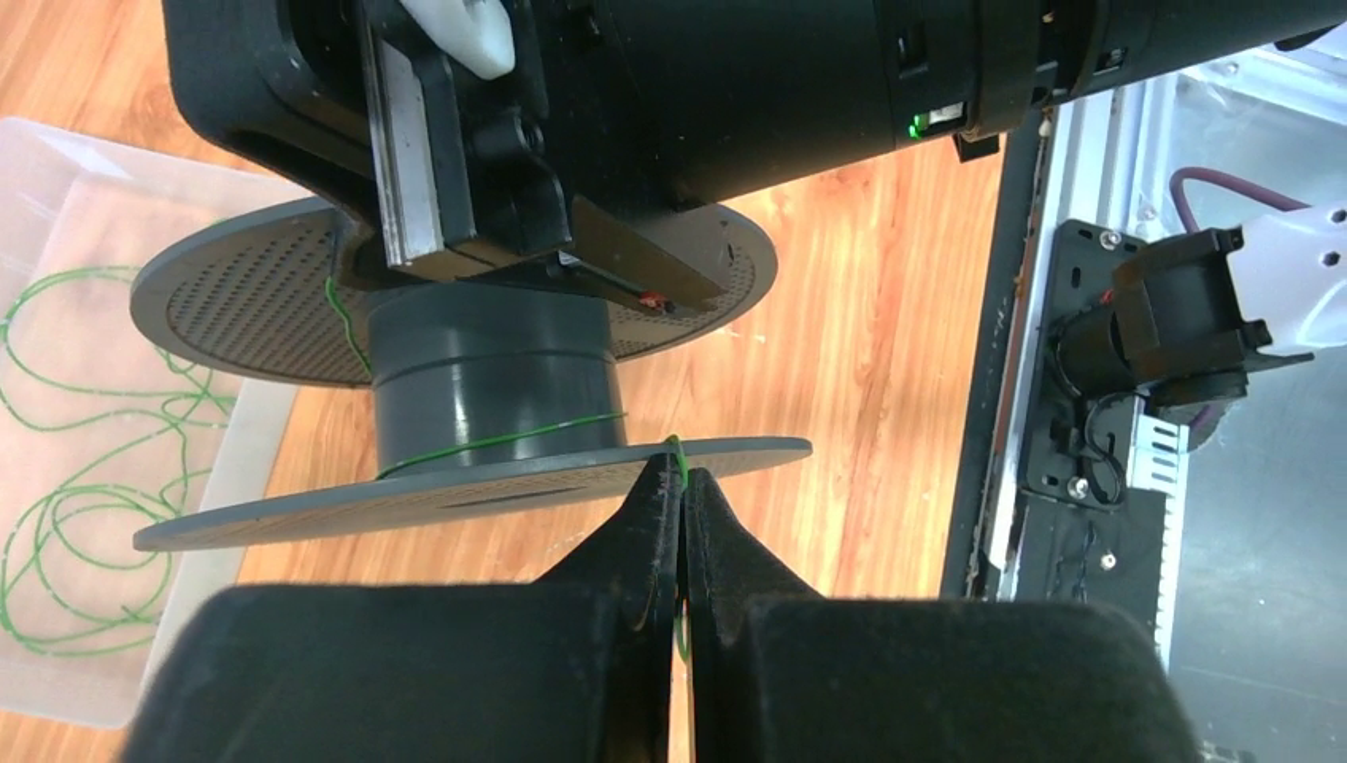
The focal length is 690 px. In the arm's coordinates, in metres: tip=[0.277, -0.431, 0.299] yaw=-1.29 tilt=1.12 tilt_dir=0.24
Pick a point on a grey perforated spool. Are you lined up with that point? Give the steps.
Grey perforated spool: at (231, 309)
Going straight down, the gripper lands at: (650, 529)
Gap right in the picture ≈ -0.122 m
Gap up in the picture ≈ 0.046 m
Picture right, in the arm's axes = (cos(yaw), sin(yaw)) = (cos(-1.29), sin(-1.29)) = (0.277, -0.961)
Picture up, in the arm's axes = (-sin(yaw), cos(yaw)) = (0.961, 0.277)
Move = gap right * picture right + gap up * picture up = -0.122 * (0.277, -0.961) + 0.046 * (0.961, 0.277) = (0.010, 0.130) m
Target = tip + move = (0.277, -0.431) + (0.010, 0.130) = (0.287, -0.301) m
Distance to move = sqrt(0.010^2 + 0.130^2) = 0.130 m
Lined up (within 0.02 m)? 0.130 >= 0.02, so no
